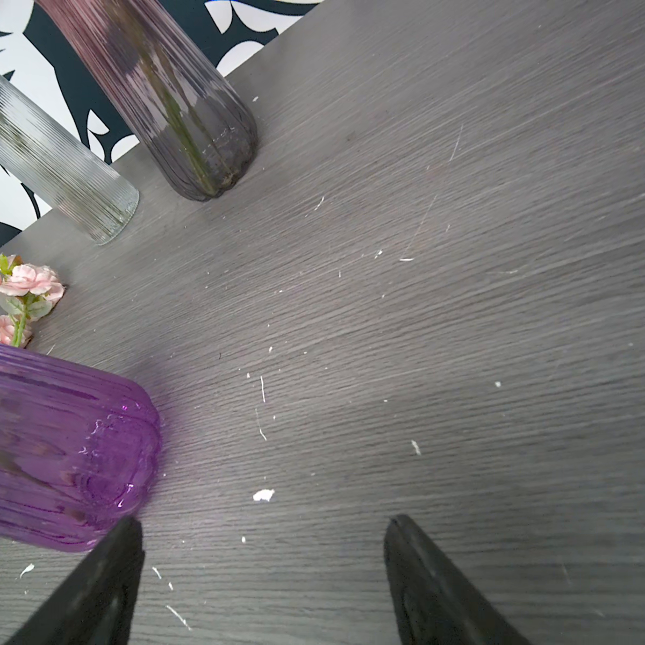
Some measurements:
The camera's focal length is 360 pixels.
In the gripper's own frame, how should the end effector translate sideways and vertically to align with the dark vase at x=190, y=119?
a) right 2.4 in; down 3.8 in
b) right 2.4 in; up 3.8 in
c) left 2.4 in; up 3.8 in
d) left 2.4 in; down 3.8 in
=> c)
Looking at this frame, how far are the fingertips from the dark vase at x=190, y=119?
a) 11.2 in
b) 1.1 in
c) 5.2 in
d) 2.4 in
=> a)
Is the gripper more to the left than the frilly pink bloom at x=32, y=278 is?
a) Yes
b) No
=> b)
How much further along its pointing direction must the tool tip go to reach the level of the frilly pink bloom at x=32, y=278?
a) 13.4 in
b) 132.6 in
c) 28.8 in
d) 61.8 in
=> a)
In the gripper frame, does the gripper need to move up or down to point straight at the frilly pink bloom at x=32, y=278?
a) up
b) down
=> b)
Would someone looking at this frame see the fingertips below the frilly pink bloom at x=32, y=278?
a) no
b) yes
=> b)
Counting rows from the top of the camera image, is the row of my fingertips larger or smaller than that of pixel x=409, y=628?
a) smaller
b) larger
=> a)
